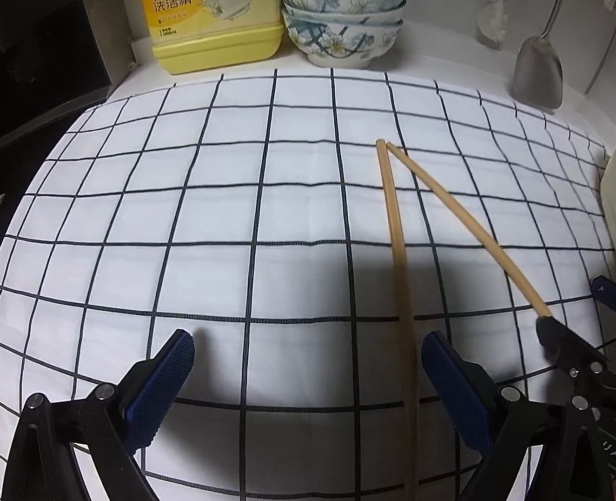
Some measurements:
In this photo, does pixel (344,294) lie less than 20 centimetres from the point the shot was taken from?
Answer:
yes
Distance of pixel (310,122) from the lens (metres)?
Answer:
0.188
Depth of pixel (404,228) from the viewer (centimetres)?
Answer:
14.8
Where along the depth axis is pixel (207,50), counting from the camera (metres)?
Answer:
0.220
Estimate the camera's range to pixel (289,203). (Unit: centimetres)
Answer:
15.4
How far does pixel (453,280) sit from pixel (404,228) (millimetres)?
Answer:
39
